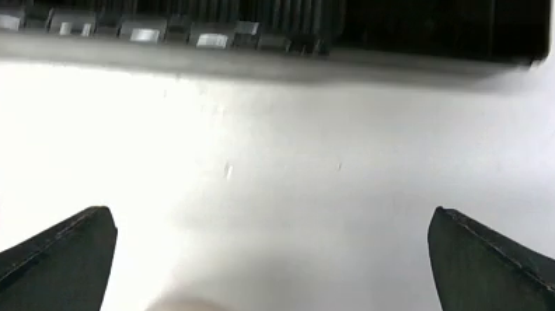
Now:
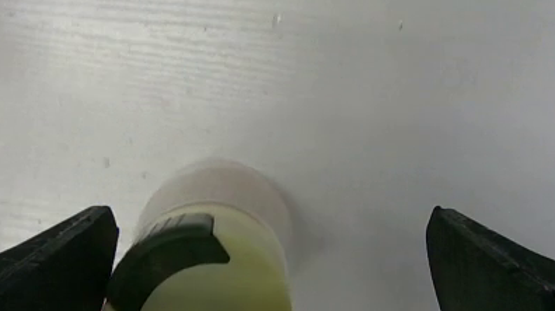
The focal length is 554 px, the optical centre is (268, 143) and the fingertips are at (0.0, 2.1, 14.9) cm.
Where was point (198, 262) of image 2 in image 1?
out of view
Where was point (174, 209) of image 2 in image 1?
out of view
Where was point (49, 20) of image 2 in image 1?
[25, 179]
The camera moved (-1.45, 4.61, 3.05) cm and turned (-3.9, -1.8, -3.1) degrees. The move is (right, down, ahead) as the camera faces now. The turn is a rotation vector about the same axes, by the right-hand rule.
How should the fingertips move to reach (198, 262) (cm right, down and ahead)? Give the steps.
Same point in image 1: out of view, so can't triangulate
Estimated depth ~ 13.0 cm
Right of the camera = (x - centre x) * depth / focal length = (198 - 268) * 13.0 / 554 = -1.6 cm
Down from the camera = (y - centre y) * depth / focal length = (262 - 143) * 13.0 / 554 = 2.8 cm
Offset = (right, down, depth) - fingertips = (-1.6, 2.8, 13.0) - (0.0, 2.1, 14.9) = (-1.6, 0.7, -1.9) cm
If I closed now, would that point be between the fingertips? yes
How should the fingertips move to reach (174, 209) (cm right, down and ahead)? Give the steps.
Same point in image 1: out of view, so can't triangulate
Estimated depth ~ 15.1 cm
Right of the camera = (x - centre x) * depth / focal length = (174 - 268) * 15.1 / 554 = -2.6 cm
Down from the camera = (y - centre y) * depth / focal length = (209 - 143) * 15.1 / 554 = 1.8 cm
Offset = (right, down, depth) - fingertips = (-2.6, 1.8, 15.1) - (0.0, 2.1, 14.9) = (-2.6, -0.3, 0.2) cm
If I closed now, would that point be between the fingertips? maybe
